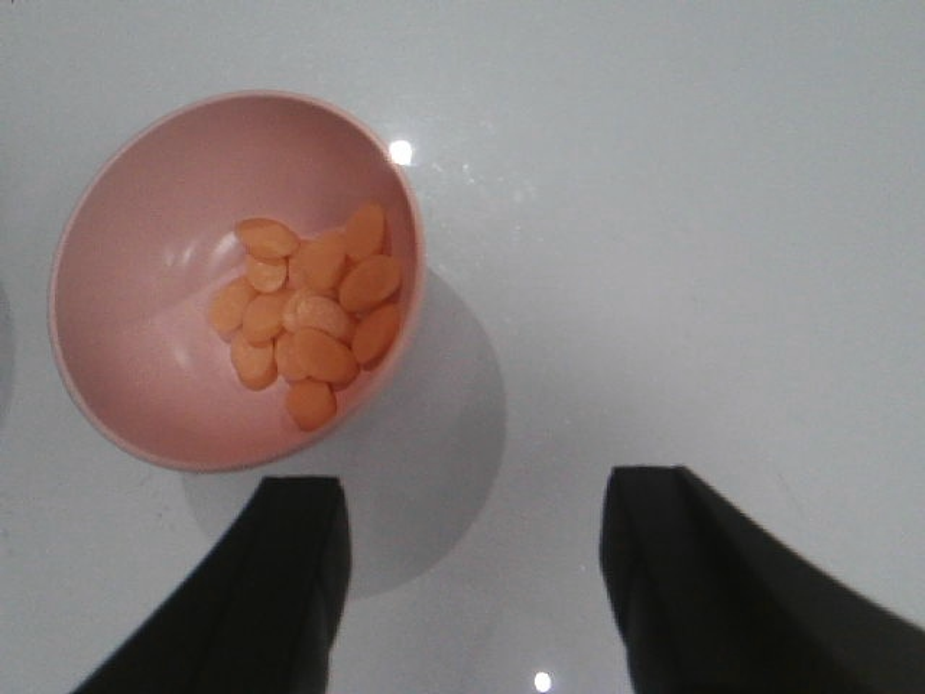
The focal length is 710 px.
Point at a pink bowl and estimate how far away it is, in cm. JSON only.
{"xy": [149, 246], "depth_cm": 26.8}
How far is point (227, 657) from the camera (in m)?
0.074
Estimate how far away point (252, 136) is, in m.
0.266
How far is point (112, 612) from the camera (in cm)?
27.7
